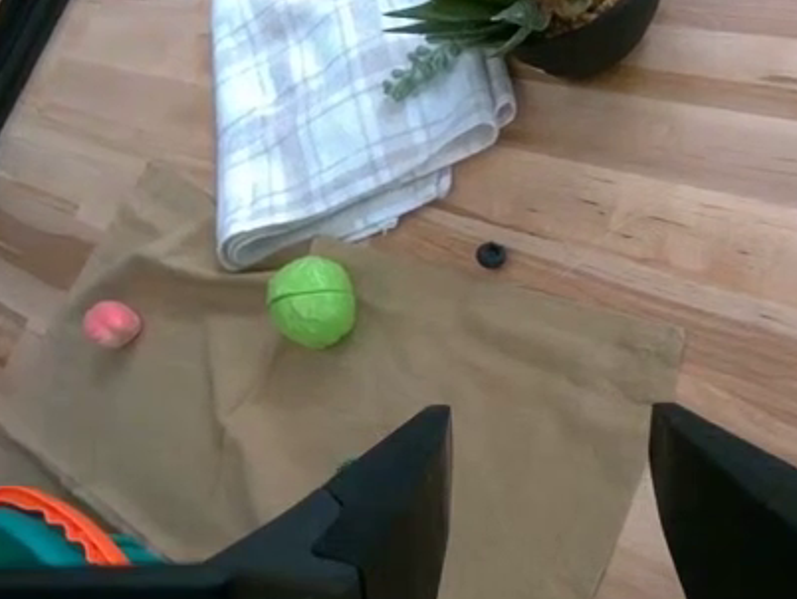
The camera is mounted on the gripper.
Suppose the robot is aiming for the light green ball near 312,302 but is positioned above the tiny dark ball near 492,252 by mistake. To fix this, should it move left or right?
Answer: left
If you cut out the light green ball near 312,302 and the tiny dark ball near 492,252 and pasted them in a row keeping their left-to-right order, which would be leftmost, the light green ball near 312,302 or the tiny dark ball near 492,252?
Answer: the light green ball
